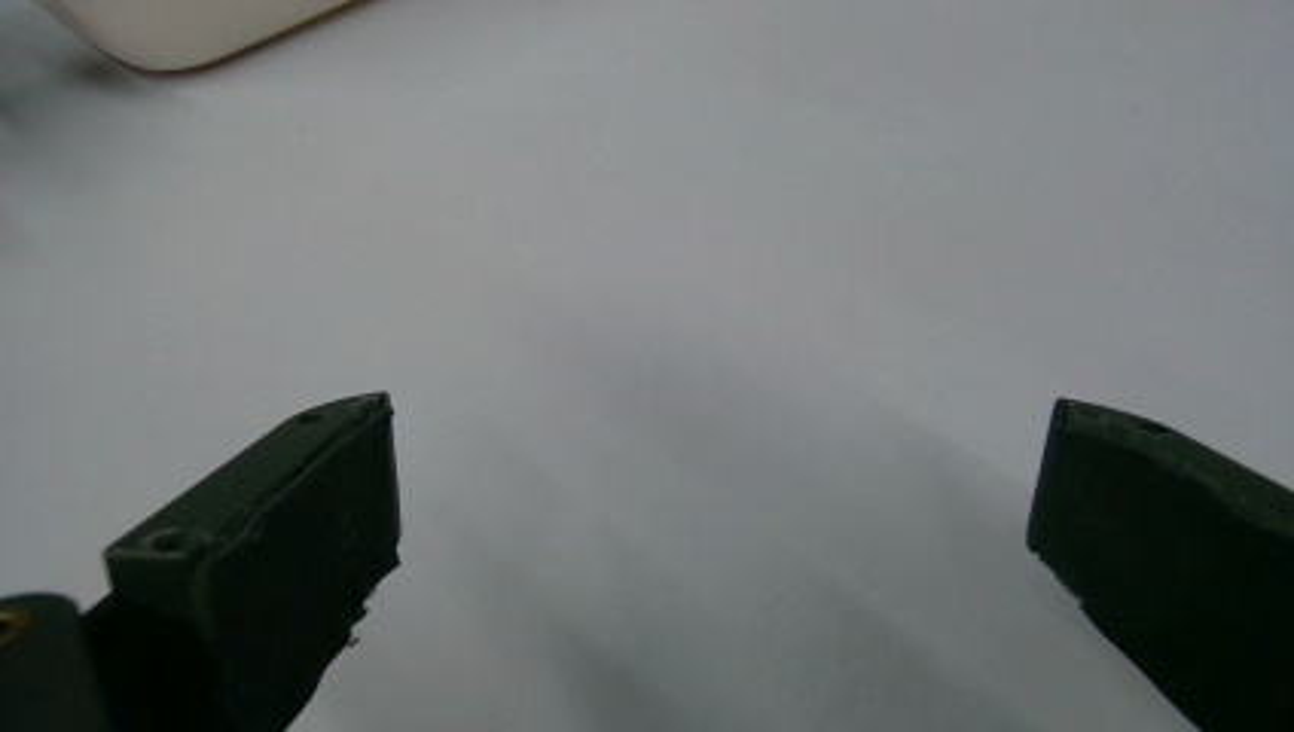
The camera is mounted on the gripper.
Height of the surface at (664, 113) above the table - 0 mm
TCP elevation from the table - 32 mm
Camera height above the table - 125 mm
